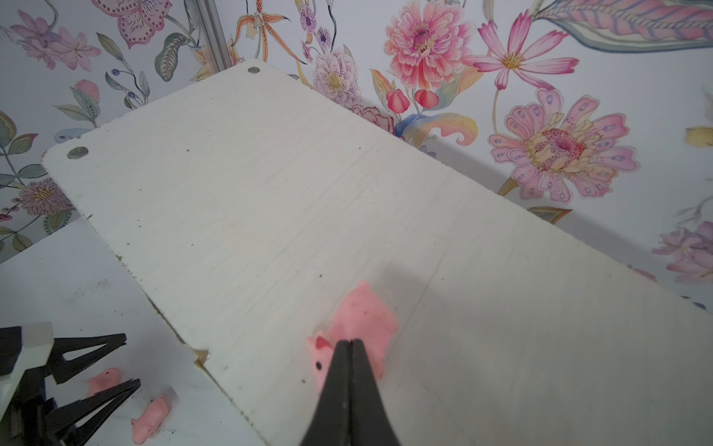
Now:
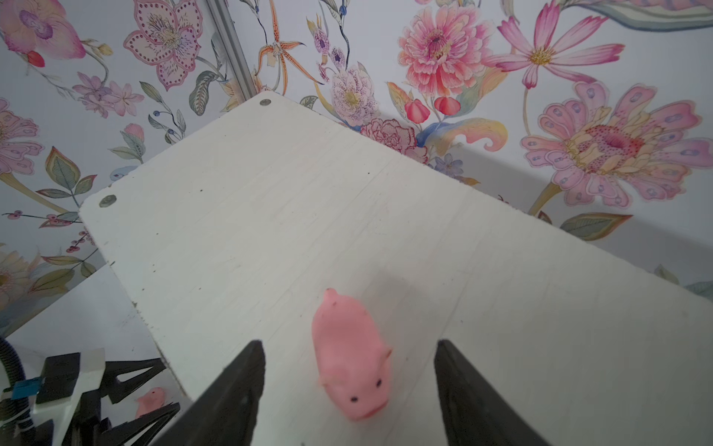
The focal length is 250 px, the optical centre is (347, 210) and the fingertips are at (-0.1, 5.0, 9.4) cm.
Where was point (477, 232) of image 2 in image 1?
[455, 206]
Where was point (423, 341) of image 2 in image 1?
[410, 295]
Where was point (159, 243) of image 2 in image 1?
[142, 199]
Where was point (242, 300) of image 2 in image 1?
[238, 257]
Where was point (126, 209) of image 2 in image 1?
[100, 163]
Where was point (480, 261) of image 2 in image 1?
[458, 230]
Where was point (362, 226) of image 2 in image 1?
[354, 195]
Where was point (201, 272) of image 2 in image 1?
[193, 229]
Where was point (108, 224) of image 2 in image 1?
[80, 177]
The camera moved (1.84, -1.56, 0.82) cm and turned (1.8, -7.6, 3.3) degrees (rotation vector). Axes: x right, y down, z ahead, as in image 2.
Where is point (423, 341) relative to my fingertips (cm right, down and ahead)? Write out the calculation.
Match in image 1: (410, 295)
Lens distortion: small
With the camera's turn undone = (410, 295) rotated by (-1.8, 7.6, -3.3) degrees = (453, 303)
Parallax in y = 303 - 341 = -38 px
Pixels from centre = 303 - 210 = 93 px
Depth = (focal length × move down - pixels from centre × move ahead) / parallax = (250 × (-1.56) - 93 × 0.82) / (-38) = (-390 - 76.26) / (-38) = -466.26 / (-38) = 12.3 cm
Right of the camera ≈ 3.8 cm
Down from the camera ≈ 6.1 cm
Offset = (right, down, depth) - fingertips = (3.8, 6.1, 12.3) - (-0.1, 5.0, 9.4) = (3.9, 1.1, 2.9) cm
Between the fingers? no
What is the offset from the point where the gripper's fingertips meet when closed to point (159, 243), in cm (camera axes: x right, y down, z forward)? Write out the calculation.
Match in image 1: (142, 199)
Lens distortion: small
With the camera's turn undone = (142, 199) rotated by (-1.8, 7.6, -3.3) degrees = (192, 217)
Parallax in x = 192 - 159 = 33 px
Pixels from centre = 192 - 347 = -155 px
Depth = (focal length × move right - pixels from centre × move ahead) / parallax = (250 × 1.84 - (-155) × 0.82) / 33 = (460 - (-127.1)) / 33 = 587.1 / 33 = 17.8 cm
Right of the camera ≈ -13.4 cm
Down from the camera ≈ 2.2 cm
Offset = (right, down, depth) - fingertips = (-13.4, 2.2, 17.8) - (-0.1, 5.0, 9.4) = (-13.3, -2.8, 8.4) cm
Between the fingers? no
